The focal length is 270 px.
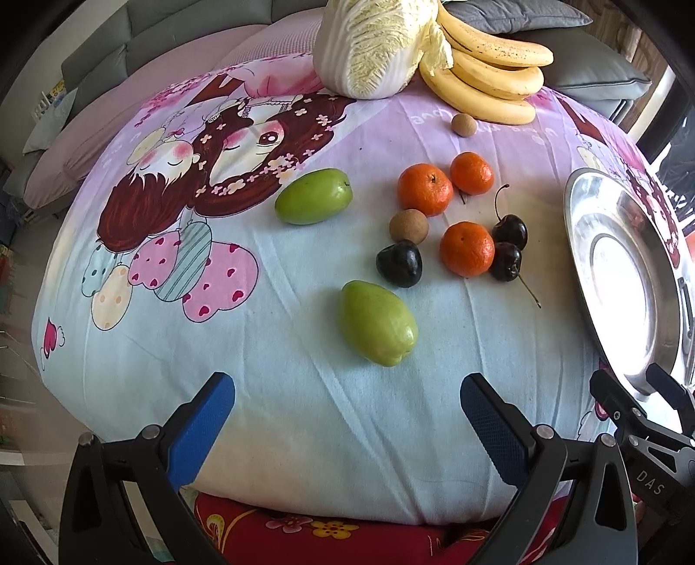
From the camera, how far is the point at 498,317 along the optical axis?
0.157m

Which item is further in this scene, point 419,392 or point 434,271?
point 434,271

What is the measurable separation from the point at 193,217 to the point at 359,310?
0.174 meters

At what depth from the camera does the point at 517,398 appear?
13.9 centimetres

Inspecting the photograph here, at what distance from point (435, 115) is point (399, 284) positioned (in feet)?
0.644

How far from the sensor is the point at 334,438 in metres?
0.142

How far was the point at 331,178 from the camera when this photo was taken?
169mm

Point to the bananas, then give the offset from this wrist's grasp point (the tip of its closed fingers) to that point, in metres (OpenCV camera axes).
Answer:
(491, 91), offset (0.160, -0.262, 0.063)

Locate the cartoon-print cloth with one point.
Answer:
(304, 391)

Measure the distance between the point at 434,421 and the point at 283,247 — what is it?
15.3cm

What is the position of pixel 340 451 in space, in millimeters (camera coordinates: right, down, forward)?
(-4, 90, 139)

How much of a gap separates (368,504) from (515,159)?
1.025 feet

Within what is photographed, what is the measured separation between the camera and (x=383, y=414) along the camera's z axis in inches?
5.71

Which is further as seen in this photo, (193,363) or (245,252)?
(245,252)

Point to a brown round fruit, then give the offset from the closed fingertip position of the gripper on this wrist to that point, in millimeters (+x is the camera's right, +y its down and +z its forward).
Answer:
(408, 226), offset (40, -81, 33)

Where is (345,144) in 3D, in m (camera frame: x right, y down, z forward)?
(-0.001, -0.139, 0.211)

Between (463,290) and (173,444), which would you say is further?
(463,290)

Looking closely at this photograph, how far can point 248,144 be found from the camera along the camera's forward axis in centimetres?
22.1

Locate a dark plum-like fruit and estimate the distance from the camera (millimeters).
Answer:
[400, 264], 156 millimeters

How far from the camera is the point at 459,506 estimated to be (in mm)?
121

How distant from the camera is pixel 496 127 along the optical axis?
21.7cm
